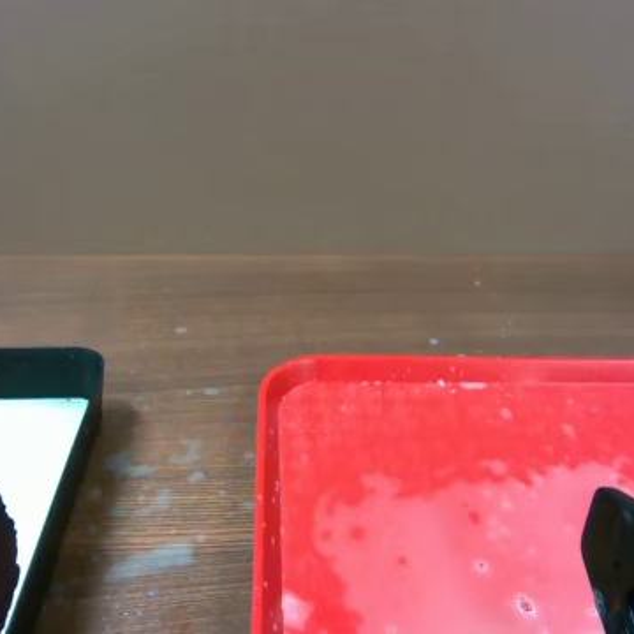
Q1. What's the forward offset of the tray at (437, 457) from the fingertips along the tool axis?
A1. 207 mm

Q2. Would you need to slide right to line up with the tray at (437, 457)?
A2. yes

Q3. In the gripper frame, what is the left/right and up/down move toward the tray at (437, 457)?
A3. right 84 mm and down 158 mm

